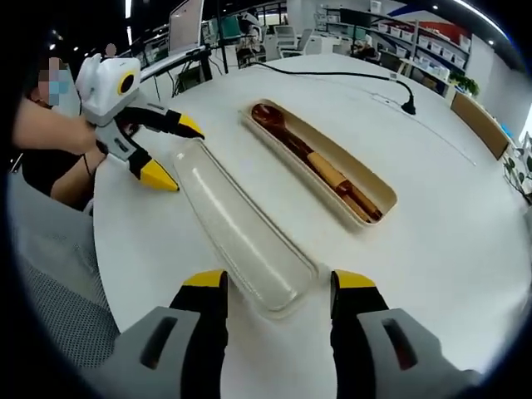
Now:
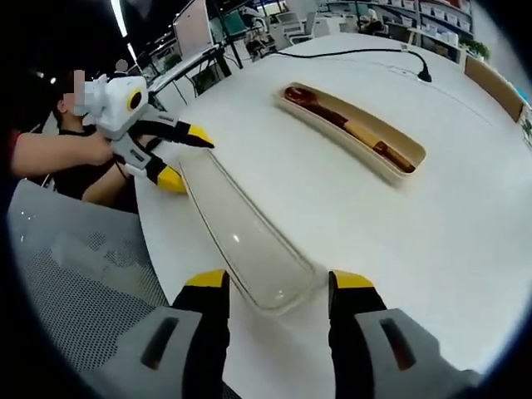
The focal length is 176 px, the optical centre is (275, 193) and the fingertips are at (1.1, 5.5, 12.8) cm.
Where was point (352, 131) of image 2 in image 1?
[315, 164]
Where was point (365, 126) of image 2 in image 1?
[332, 160]
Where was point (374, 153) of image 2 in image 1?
[334, 194]
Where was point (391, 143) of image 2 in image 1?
[359, 182]
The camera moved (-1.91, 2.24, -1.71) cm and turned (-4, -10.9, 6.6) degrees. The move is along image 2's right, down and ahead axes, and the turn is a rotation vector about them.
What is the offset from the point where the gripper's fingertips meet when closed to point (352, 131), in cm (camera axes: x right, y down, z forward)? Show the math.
Same point in image 1: (315, 164)
Lens distortion: too large to triangulate
Depth ≈ 17.0 cm
Right of the camera ≈ 8.3 cm
Down from the camera ≈ -6.7 cm
Offset = (right, down, depth) − fingertips = (8.3, -6.7, 17.0) − (1.1, 5.5, 12.8) = (7.2, -12.2, 4.2) cm
If I closed now, would that point be between the fingertips? no
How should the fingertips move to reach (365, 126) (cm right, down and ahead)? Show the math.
Same point in image 1: (332, 160)
Lens distortion: too large to triangulate
Depth ≈ 17.5 cm
Right of the camera ≈ 10.4 cm
Down from the camera ≈ -7.8 cm
Offset = (right, down, depth) − fingertips = (10.4, -7.8, 17.5) − (1.1, 5.5, 12.8) = (9.3, -13.3, 4.7) cm
If I closed now, would that point be between the fingertips? no
